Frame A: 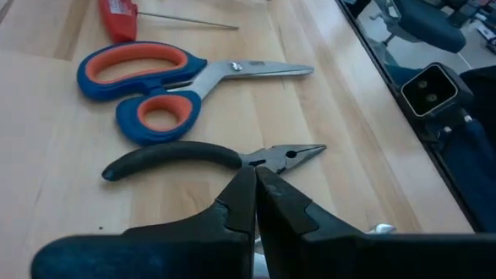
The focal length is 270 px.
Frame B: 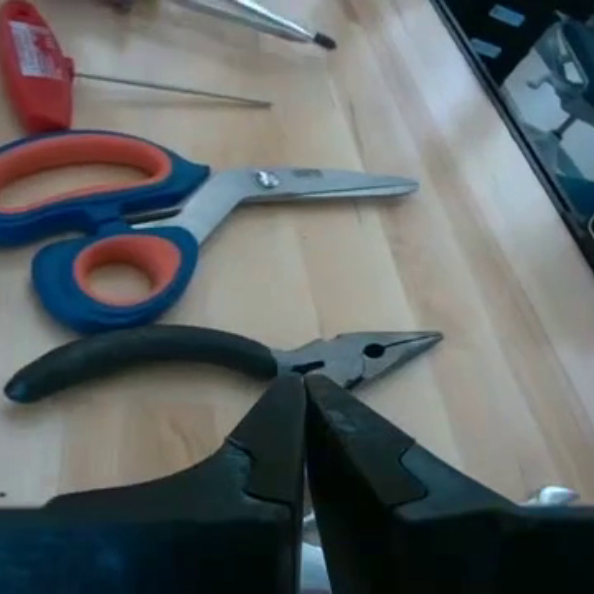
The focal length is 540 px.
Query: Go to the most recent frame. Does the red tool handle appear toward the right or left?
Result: Left.
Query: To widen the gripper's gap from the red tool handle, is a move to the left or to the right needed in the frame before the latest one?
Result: Right.
